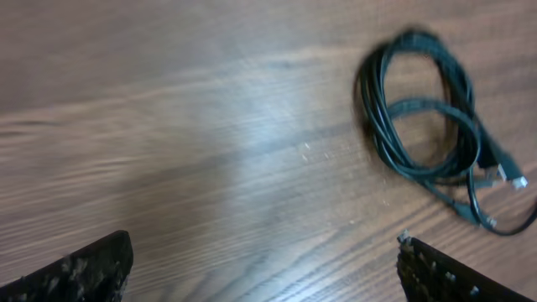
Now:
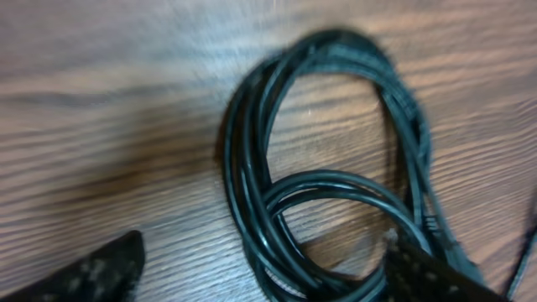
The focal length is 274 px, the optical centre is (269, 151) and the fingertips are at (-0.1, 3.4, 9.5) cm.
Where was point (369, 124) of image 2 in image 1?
[433, 82]
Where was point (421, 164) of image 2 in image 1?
[468, 102]
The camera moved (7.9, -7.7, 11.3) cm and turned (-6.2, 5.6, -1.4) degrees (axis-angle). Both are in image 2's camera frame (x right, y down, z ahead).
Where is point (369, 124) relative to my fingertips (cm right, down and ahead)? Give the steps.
Match in image 1: (433, 82)
Lens distortion: small
Without the rotation = (433, 82) rotated by (6.2, -5.6, 1.4) degrees = (405, 58)
Disparity in y = 58 - 124 = -66 px
Pixels from centre = 58 - 151 = -93 px
Depth = (focal length * move down - pixels from centre * move ahead) / disparity = (274 * (-7.7) - (-93) * 11.3) / (-66) = (-2109.8 - (-1050.9)) / (-66) = -1058.9 / (-66) = 16.0 cm
Right of the camera = (x - centre x) * depth / focal length = (369 - 269) * 16.0 / 274 = 5.8 cm
Down from the camera = (y - centre y) * depth / focal length = (124 - 151) * 16.0 / 274 = -1.6 cm
From the fingertips = (right, down, depth) - fingertips = (5.8, -1.6, 16.0) - (-0.1, 3.4, 9.5) = (5.9, -5.0, 6.5) cm
Between the fingers? no
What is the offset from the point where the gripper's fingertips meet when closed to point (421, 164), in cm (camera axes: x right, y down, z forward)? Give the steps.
Match in image 1: (468, 102)
Lens distortion: small
Without the rotation = (468, 102) rotated by (6.2, -5.6, 1.4) degrees = (435, 79)
Disparity in y = 79 - 164 = -85 px
Pixels from centre = 79 - 151 = -72 px
Depth = (focal length * move down - pixels from centre * move ahead) / disparity = (274 * (-7.7) - (-72) * 11.3) / (-85) = (-2109.8 - (-813.6)) / (-85) = -1296.2 / (-85) = 15.2 cm
Right of the camera = (x - centre x) * depth / focal length = (421 - 269) * 15.2 / 274 = 8.4 cm
Down from the camera = (y - centre y) * depth / focal length = (164 - 151) * 15.2 / 274 = 0.7 cm
From the fingertips = (right, down, depth) - fingertips = (8.4, 0.7, 15.2) - (-0.1, 3.4, 9.5) = (8.5, -2.7, 5.7) cm
Between the fingers? no
